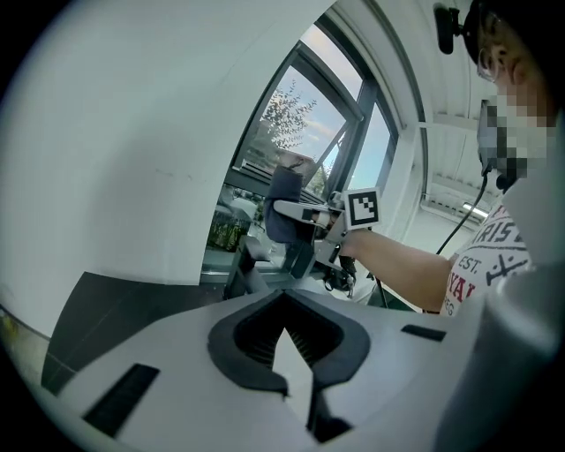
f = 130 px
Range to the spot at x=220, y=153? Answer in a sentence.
The estimated depth of the spot at x=220, y=153 from the camera is 10.5 inches.
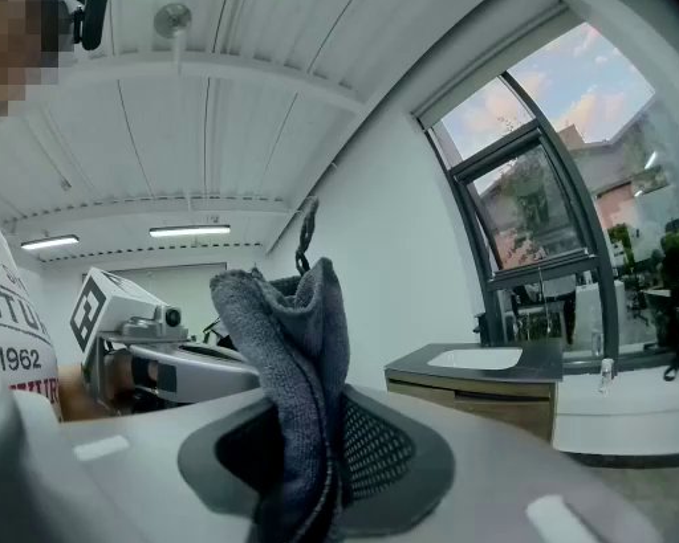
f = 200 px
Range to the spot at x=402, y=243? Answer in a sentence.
The estimated depth of the spot at x=402, y=243 from the camera is 63.2 inches.
